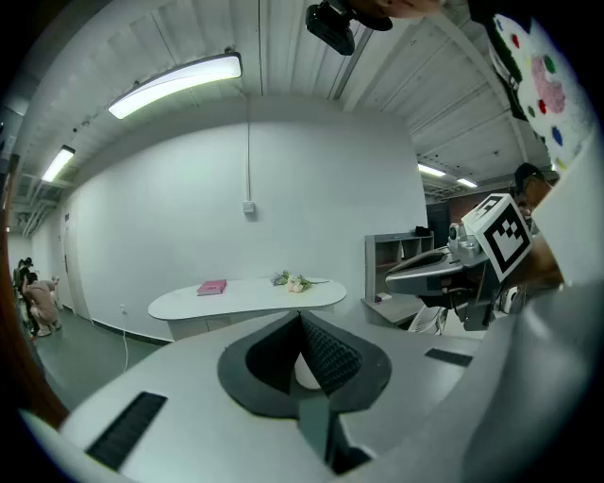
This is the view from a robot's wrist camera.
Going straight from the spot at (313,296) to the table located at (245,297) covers 14.7 inches.
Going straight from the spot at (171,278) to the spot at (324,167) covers 66.6 inches.
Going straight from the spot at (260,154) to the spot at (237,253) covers 34.1 inches.
